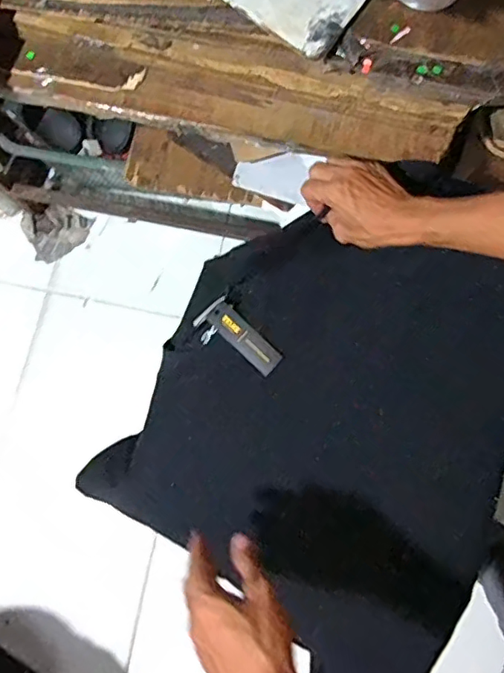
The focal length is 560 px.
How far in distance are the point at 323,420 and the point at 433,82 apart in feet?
1.299

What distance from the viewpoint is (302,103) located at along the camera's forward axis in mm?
585

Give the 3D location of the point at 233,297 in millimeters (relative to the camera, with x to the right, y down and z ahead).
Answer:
(-21, -55, 665)

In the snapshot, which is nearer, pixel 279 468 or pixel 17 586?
pixel 279 468

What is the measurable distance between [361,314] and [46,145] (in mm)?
785

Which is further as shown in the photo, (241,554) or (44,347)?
(44,347)

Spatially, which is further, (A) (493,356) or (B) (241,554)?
(A) (493,356)

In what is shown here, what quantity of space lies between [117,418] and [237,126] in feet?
3.179

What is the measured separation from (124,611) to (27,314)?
0.705 metres

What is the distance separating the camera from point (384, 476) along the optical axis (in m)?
0.659

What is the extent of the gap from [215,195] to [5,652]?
3.445ft

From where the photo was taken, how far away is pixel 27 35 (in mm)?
593

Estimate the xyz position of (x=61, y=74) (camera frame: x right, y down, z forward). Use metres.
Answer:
(-0.217, -0.303, 0.594)

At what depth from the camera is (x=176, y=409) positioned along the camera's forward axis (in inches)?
27.10

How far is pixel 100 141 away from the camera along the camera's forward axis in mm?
1083

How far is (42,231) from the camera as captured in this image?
4.549 ft

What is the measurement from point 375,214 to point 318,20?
0.224 meters

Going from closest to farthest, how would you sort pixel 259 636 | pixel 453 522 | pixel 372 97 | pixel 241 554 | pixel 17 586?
1. pixel 259 636
2. pixel 241 554
3. pixel 372 97
4. pixel 453 522
5. pixel 17 586

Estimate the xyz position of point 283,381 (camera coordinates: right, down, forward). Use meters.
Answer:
(0.038, 0.044, 0.678)

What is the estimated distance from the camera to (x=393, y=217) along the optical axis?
50.4 centimetres

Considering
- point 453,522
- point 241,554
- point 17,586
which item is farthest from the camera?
point 17,586

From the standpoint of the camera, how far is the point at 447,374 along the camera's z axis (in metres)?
0.666

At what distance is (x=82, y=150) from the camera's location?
109.2cm
